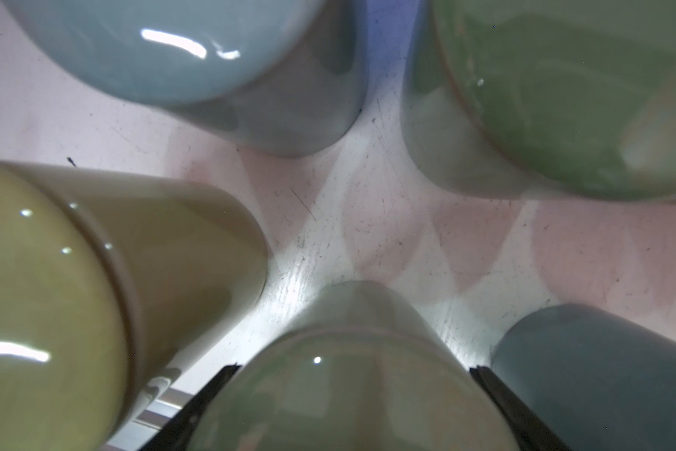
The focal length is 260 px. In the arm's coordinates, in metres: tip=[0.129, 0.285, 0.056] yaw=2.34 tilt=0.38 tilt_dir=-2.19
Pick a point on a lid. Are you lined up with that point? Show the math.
Lid: pixel (161, 52)
Where the gripper would land: (369, 322)
Offset right in the picture: about -0.039 m
Offset up in the picture: about 0.088 m
Picture right, in the arm's axes = (cos(yaw), sin(yaw)) = (cos(2.34), sin(2.34)) = (-0.696, 0.718)
Picture up, in the arm's axes = (-sin(yaw), cos(yaw)) = (-0.718, -0.696)
Move = offset right * picture right + offset up * picture up = -0.039 * (-0.696, 0.718) + 0.088 * (-0.718, -0.696) = (-0.036, -0.089) m
New position = tip + move = (0.129, 0.285) + (-0.036, -0.089) = (0.093, 0.196) m
Distance to move = sqrt((-0.036)^2 + (-0.089)^2) = 0.096 m
Lined up (within 0.02 m)? 0.096 >= 0.02, so no
